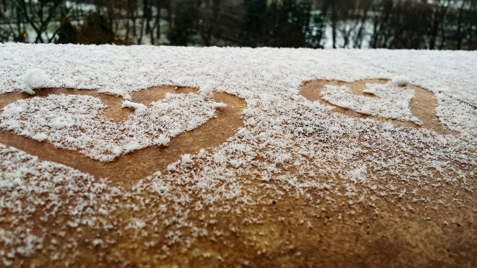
[request] What's the range from the camera to the snow clump located at [36, 80]? Answer in a sentence.
[reply] The estimated depth of the snow clump located at [36, 80] from the camera is 17.1cm.
[request] What is the direct line distance between the snow clump located at [36, 80] and the spot at [215, 197]? Answer in a sentence.
[reply] distance from the snow clump located at [36, 80] to the spot at [215, 197] is roughly 12.7cm
[request] Which is the far one, the spot at [226, 154] or the spot at [230, 208]? Answer in a sentence.
[reply] Of the spot at [226, 154] and the spot at [230, 208], the camera is farther from the spot at [226, 154].
[request] I'm checking: the spot at [215, 197] further than 6cm from the camera?
[reply] Yes
[request] Tell me the distance from the viewpoint to the spot at [75, 161]. Answer in a sentence.
[reply] Looking through the camera, the spot at [75, 161] is about 13.0cm away.
[request] How far apart, point to point, are the spot at [230, 208] and the spot at [75, 161]? Answer in a sentence.
[reply] A string stretched from the spot at [230, 208] to the spot at [75, 161] would measure 6.8cm.
